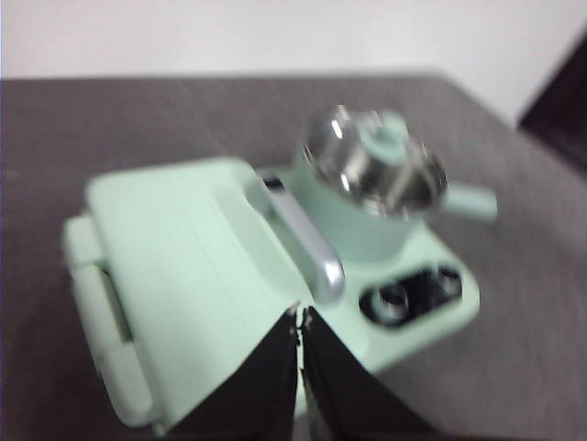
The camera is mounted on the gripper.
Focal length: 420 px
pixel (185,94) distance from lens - 67.0 centimetres
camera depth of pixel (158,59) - 67.3 centimetres
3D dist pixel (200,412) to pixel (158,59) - 70.0 centimetres
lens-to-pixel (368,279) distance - 42.5 centimetres
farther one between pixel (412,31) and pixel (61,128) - pixel (412,31)
